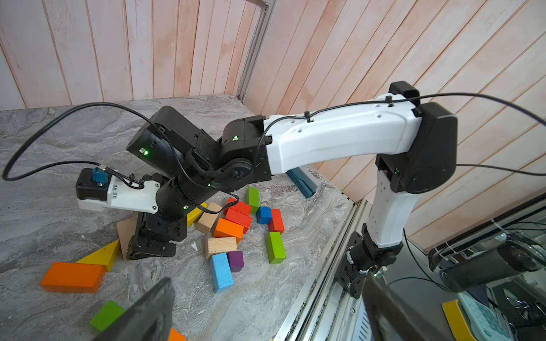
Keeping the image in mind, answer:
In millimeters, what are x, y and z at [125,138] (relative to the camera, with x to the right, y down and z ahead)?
(-361, -86, 485)

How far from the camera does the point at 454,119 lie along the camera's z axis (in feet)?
0.70

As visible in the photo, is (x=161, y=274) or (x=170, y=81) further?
(x=170, y=81)

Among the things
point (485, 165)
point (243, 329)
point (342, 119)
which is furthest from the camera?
point (485, 165)

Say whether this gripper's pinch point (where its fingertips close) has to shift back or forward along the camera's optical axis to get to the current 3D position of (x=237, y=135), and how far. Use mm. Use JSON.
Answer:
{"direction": "forward", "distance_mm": 145}

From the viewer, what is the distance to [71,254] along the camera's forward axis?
1.001 feet

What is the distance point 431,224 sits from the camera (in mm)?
676

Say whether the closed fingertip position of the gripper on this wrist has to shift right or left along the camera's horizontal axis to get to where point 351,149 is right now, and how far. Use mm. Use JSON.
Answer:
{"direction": "right", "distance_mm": 109}

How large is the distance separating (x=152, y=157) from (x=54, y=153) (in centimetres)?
36.4

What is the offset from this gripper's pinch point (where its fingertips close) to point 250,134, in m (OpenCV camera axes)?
(-0.022, -0.097, 0.142)

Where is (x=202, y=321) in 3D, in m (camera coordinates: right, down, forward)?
(-0.109, 0.229, 0.317)

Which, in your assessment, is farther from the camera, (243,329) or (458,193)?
(458,193)

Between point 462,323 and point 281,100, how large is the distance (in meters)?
0.88

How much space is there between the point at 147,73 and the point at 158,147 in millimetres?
518

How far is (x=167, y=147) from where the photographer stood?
0.21m

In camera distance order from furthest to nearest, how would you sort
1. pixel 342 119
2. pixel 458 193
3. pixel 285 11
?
pixel 285 11 → pixel 458 193 → pixel 342 119

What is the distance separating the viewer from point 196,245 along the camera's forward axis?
15.34 inches

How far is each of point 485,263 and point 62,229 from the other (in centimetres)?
102.7

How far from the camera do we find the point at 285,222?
52.4cm

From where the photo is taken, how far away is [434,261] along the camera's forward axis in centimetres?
64.2

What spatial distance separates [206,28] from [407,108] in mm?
662

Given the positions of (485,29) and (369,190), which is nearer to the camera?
(485,29)

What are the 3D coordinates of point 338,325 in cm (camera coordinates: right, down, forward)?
(14.8, 29.8, 40.2)

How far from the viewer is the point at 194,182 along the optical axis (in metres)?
0.23

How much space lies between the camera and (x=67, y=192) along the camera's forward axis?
1.169 feet

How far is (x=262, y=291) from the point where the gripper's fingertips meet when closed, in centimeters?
33.6

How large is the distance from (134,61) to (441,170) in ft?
2.40
